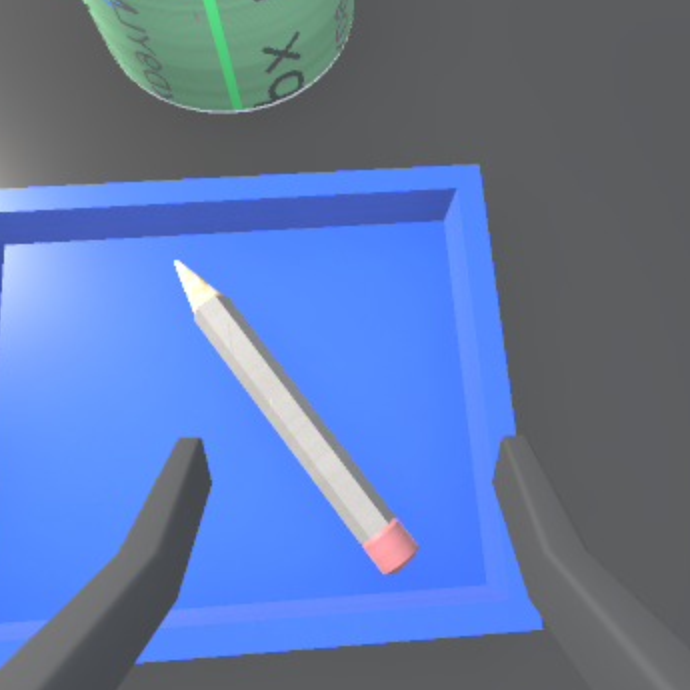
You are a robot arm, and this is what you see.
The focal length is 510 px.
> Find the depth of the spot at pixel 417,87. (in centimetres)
I'd estimate 15.6 centimetres.
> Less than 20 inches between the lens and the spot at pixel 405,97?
yes
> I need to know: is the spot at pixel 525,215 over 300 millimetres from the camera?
no
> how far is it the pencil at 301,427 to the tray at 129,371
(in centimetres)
It's about 4.8 centimetres.
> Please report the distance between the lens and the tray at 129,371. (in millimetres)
Somewhere near 129 millimetres.
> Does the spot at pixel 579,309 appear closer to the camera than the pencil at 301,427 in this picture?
no
